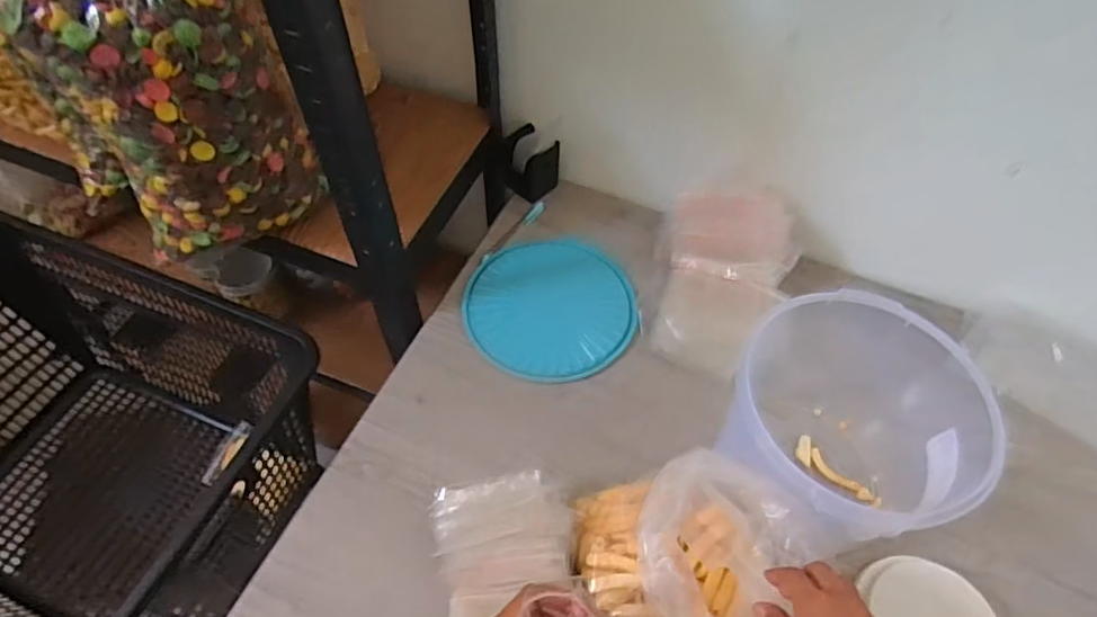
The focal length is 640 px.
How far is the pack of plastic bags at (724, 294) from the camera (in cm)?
73.7
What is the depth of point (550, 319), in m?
0.78
